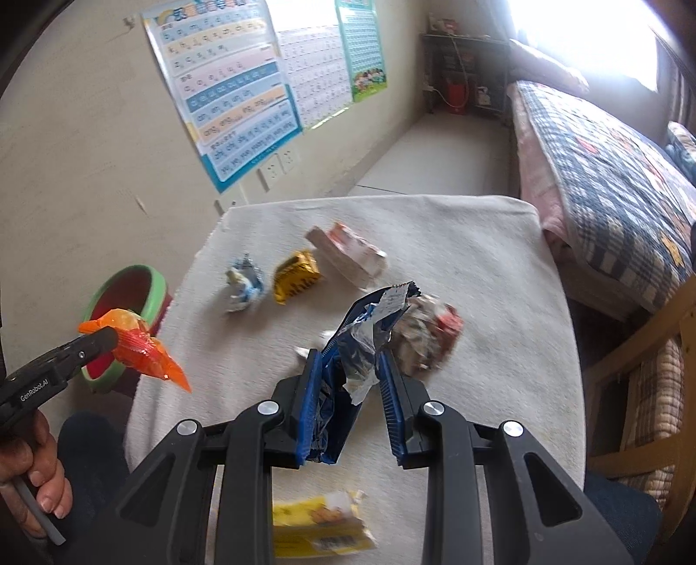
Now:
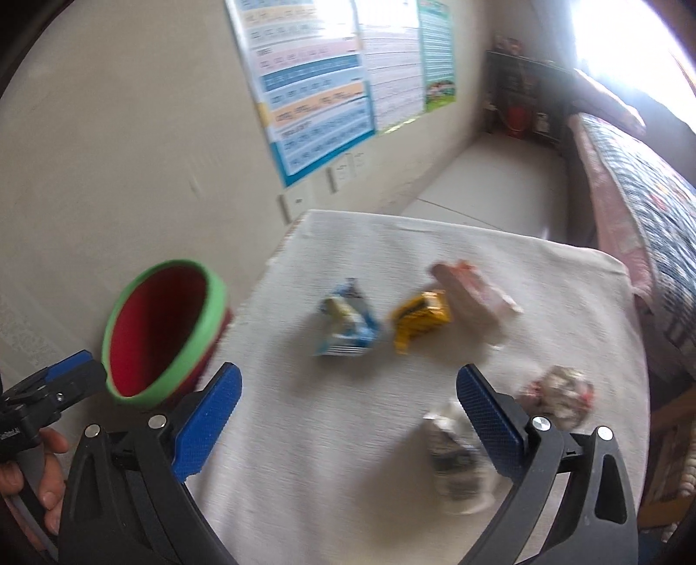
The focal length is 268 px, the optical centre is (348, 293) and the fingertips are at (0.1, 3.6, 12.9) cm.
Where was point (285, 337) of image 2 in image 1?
[204, 309]
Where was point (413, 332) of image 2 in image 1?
[291, 286]
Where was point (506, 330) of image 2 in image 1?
[371, 273]
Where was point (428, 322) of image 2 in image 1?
[301, 277]
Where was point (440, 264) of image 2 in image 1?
[314, 229]
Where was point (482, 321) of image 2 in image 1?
[349, 268]
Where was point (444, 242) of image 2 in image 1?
[331, 213]
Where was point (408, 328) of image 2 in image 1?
[284, 283]
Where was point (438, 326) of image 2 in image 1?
[314, 279]
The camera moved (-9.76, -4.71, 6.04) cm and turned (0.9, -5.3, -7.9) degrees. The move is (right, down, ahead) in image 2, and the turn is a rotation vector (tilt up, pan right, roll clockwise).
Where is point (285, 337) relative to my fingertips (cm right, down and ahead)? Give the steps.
In image 1: (204, 309)
Lens distortion: too large to triangulate
Depth ≈ 28.3 cm
Right of the camera ≈ -6.9 cm
Down from the camera ≈ 4.9 cm
Offset = (right, down, depth) - fingertips = (-6.9, 4.9, 28.3) - (0.1, 3.6, 12.9) = (-7.0, 1.3, 15.4) cm
Between the fingers? no
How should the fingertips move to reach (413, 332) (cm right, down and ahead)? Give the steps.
In image 1: (291, 286)
Lens distortion: small
Without the rotation = (291, 286) rotated by (-0.9, 5.3, 7.9) degrees = (318, 284)
Parallax in x = 318 - 413 = -95 px
Pixels from centre = 318 - 348 = -30 px
Depth = (focal length * move right - pixels from centre * move ahead) / parallax = (268 * (-9.76) - (-30) * 6.04) / (-95) = (-2615.68 - (-181.2)) / (-95) = -2434.48 / (-95) = 25.6 cm
Right of the camera ≈ 6.5 cm
Down from the camera ≈ 3.9 cm
Offset = (right, down, depth) - fingertips = (6.5, 3.9, 25.6) - (0.1, 3.6, 12.9) = (6.4, 0.3, 12.7) cm
Between the fingers? no
